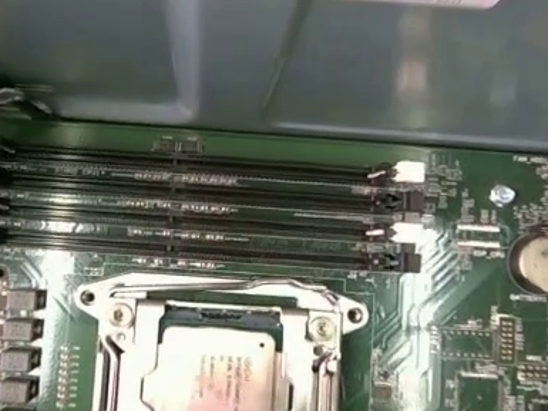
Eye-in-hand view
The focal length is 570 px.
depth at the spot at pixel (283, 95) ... 0.171 m
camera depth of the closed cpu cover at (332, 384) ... 0.195 m
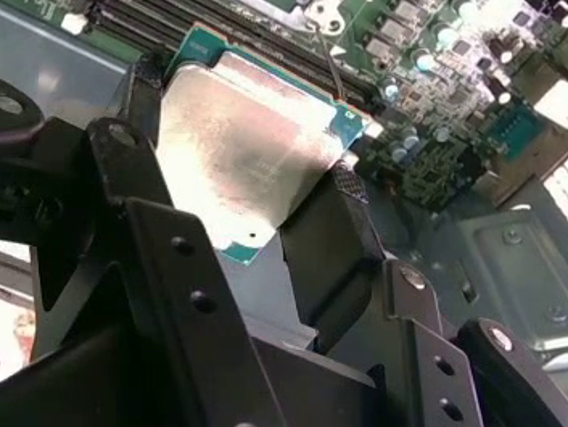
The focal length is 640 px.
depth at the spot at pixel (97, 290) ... 0.091 m
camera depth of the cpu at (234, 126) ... 0.145 m
